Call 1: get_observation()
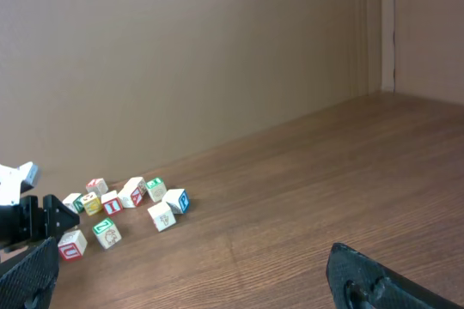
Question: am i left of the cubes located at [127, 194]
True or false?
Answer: False.

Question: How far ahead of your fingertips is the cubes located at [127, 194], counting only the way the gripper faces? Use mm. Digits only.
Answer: 360

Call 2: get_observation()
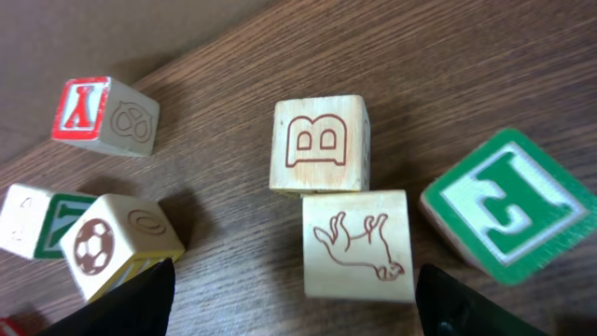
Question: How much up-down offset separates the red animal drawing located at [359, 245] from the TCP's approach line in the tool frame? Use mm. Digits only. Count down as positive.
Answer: -16

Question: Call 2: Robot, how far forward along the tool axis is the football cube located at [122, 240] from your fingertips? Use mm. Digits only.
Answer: 19

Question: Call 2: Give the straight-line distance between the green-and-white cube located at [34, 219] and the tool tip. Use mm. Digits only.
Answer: 120

